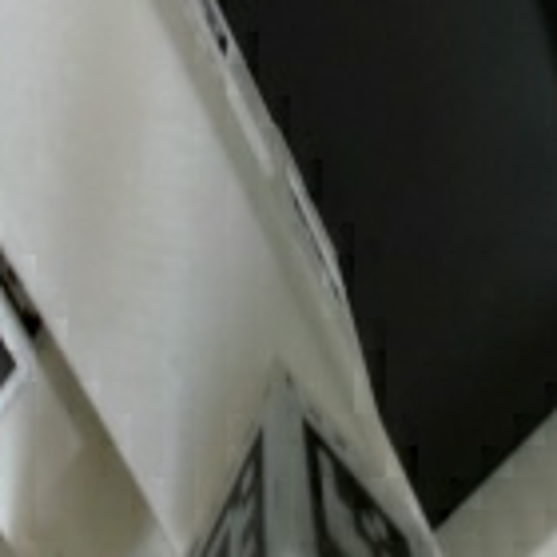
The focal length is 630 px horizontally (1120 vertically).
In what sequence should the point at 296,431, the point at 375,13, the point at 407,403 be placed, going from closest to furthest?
the point at 296,431 → the point at 375,13 → the point at 407,403

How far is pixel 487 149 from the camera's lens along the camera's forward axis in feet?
0.632

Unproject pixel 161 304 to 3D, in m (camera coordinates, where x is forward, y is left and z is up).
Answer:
(0.095, 0.018, -0.002)

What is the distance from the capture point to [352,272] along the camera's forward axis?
0.643ft

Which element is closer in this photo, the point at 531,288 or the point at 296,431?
the point at 296,431

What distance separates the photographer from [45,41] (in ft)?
0.289

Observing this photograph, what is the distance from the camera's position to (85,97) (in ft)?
0.294

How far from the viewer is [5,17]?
8.7cm

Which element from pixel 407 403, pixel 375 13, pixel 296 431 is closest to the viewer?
pixel 296 431

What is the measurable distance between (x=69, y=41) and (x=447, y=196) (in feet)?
0.438

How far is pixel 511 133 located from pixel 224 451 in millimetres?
128

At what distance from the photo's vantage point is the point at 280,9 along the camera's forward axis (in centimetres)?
18.2

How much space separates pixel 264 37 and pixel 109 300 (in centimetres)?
10.0

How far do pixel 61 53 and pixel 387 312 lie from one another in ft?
0.430

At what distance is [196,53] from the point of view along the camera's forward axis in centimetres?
9.3

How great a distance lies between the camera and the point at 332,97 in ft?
0.614

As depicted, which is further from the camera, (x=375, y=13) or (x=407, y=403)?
(x=407, y=403)

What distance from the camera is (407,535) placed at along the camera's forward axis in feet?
0.308

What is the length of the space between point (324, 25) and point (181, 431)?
0.105 m

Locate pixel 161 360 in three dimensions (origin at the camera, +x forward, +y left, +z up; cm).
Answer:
(9.6, 1.8, -0.7)

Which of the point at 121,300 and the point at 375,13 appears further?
the point at 375,13

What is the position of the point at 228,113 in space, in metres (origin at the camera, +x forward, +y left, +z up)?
(0.098, 0.008, 0.014)
